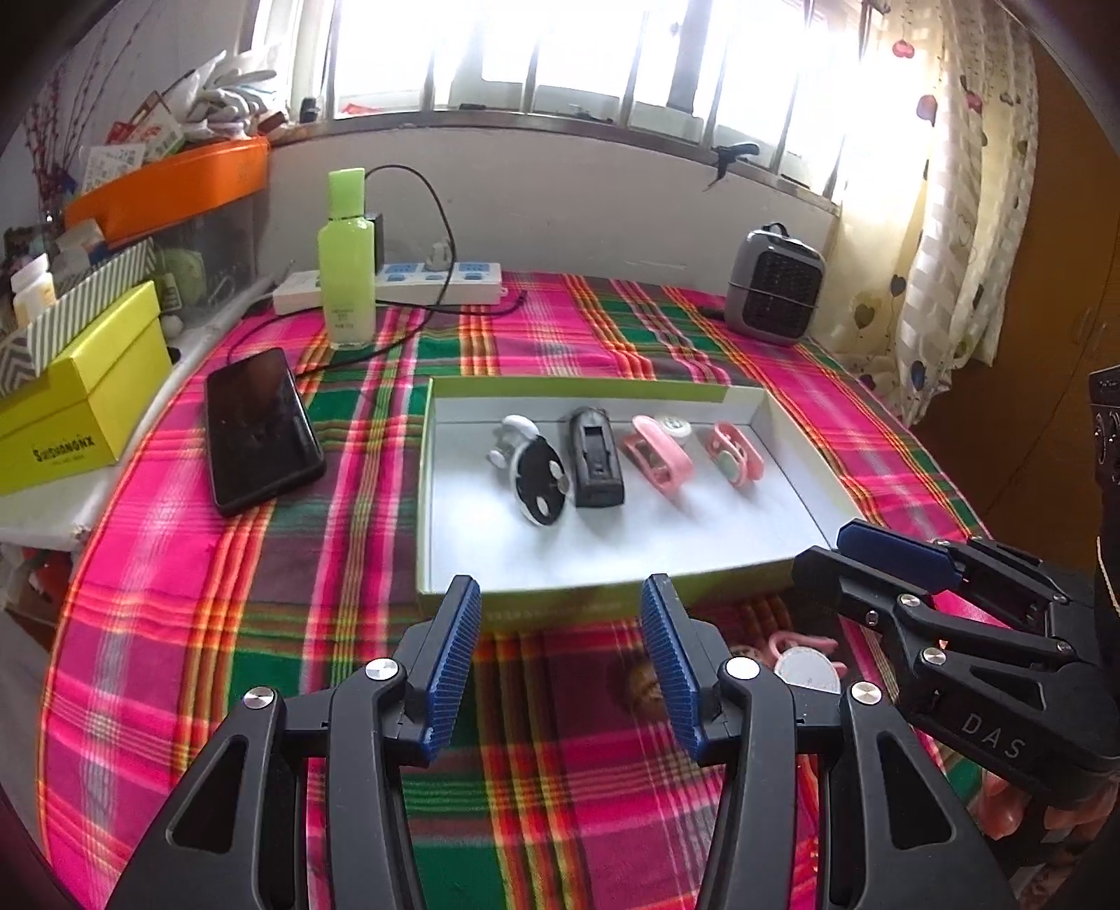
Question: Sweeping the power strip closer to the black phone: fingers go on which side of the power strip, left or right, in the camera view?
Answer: right

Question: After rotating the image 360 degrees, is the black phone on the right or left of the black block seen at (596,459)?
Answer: left

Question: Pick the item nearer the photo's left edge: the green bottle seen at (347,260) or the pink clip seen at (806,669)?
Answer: the green bottle

